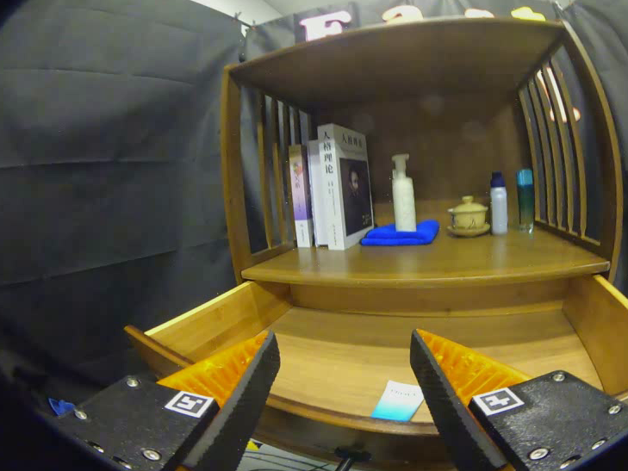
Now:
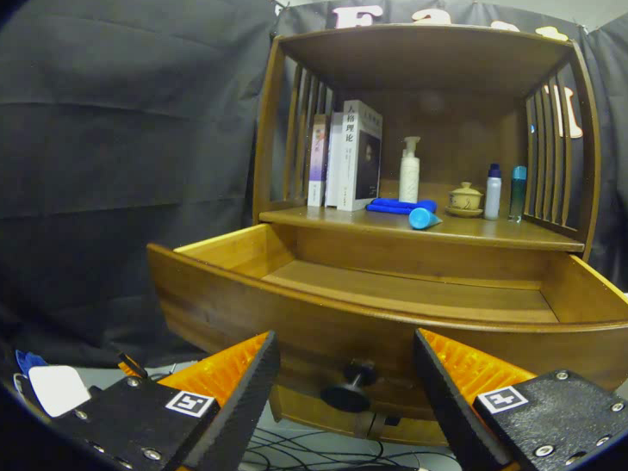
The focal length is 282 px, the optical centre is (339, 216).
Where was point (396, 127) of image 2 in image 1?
[385, 142]
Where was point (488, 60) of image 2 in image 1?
[468, 55]
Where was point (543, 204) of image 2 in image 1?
[556, 210]
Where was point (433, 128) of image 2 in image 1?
[423, 136]
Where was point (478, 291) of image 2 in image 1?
[495, 323]
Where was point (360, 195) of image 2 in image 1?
[352, 229]
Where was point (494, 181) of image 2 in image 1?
[499, 192]
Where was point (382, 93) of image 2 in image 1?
[364, 106]
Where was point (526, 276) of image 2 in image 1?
[546, 298]
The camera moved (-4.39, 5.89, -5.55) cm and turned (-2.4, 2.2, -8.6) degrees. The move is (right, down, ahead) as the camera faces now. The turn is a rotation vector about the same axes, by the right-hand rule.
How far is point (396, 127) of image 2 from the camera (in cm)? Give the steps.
Match in image 1: (385, 142)
Lens distortion: too large to triangulate
Depth ≈ 71.4 cm
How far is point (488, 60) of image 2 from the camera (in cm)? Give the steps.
Match in image 1: (468, 55)
Lens distortion: too large to triangulate
Depth ≈ 41.0 cm
